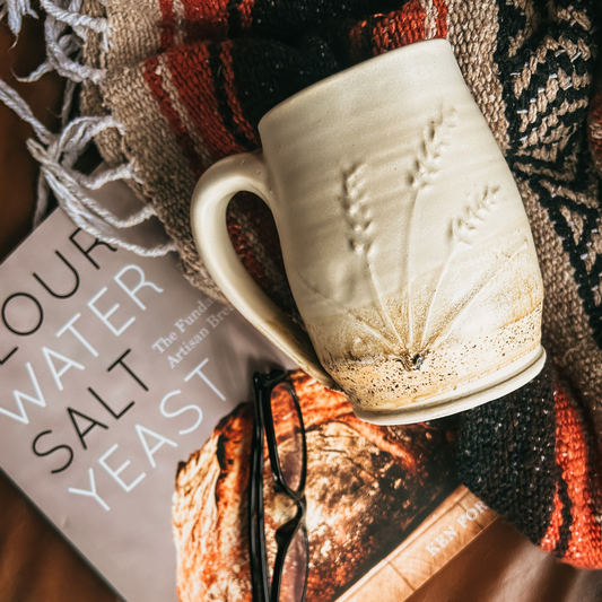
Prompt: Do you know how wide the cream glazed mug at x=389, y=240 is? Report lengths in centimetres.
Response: Approximately 9.1 cm.

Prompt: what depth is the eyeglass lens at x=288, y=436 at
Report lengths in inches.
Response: It's about 11.3 in away.

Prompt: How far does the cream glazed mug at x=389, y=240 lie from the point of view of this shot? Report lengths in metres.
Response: The camera is 0.185 m from the cream glazed mug at x=389, y=240.

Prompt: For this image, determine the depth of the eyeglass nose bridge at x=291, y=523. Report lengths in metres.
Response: It's about 0.283 m away.

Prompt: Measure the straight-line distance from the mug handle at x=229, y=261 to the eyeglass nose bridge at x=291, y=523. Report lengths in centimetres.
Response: Best guess: 12.9 cm.

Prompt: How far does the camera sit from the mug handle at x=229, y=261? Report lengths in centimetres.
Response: Around 22.5 cm.

